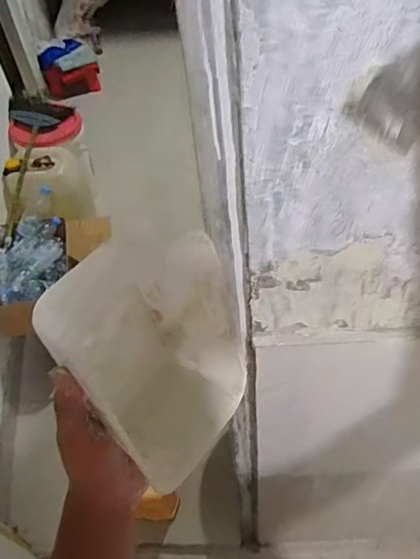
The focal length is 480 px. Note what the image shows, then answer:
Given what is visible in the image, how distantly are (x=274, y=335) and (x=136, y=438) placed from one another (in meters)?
0.244

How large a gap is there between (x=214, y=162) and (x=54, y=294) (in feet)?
0.578

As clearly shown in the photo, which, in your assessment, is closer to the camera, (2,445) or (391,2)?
(391,2)

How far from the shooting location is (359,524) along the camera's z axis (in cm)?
119.3

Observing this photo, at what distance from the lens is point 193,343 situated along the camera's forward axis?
1.302 feet

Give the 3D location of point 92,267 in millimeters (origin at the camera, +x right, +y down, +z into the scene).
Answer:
(-78, -7, 330)

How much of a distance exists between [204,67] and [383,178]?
171 mm

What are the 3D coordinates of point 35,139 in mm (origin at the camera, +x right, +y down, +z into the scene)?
(-753, -601, 2190)

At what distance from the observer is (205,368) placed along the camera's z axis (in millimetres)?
403

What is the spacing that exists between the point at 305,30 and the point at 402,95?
8.5 cm

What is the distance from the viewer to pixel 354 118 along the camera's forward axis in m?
0.363

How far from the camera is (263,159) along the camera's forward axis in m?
0.392

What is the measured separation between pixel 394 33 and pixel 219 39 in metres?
0.115

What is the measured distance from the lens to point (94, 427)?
0.341 metres

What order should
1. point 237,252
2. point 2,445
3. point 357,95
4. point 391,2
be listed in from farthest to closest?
point 2,445 → point 237,252 → point 357,95 → point 391,2

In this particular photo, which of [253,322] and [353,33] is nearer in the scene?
[353,33]

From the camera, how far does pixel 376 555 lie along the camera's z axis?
52.25 inches

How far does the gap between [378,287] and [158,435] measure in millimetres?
280

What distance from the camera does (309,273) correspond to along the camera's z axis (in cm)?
49.0

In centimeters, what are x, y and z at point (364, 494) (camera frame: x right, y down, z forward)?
(35.9, 49.9, 105.9)

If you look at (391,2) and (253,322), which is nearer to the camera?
(391,2)

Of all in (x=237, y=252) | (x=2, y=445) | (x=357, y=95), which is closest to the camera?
(x=357, y=95)

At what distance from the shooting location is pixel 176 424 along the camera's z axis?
388mm
